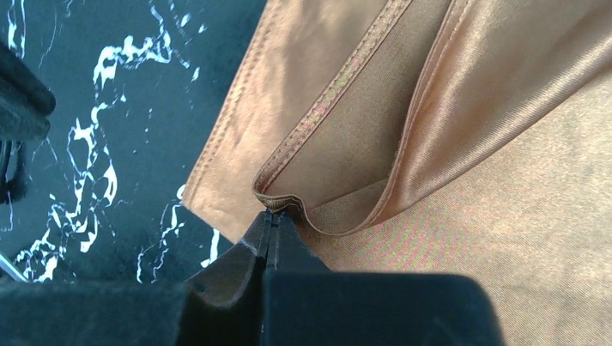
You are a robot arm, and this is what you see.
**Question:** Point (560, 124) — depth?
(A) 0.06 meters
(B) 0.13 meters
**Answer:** B

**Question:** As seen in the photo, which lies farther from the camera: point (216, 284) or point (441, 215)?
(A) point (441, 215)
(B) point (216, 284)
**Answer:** A

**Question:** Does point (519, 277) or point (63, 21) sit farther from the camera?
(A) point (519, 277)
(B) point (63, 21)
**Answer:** B

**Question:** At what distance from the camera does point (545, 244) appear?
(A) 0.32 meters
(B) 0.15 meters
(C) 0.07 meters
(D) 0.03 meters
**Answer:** B

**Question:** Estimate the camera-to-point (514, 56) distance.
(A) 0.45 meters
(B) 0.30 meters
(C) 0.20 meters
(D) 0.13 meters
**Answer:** D

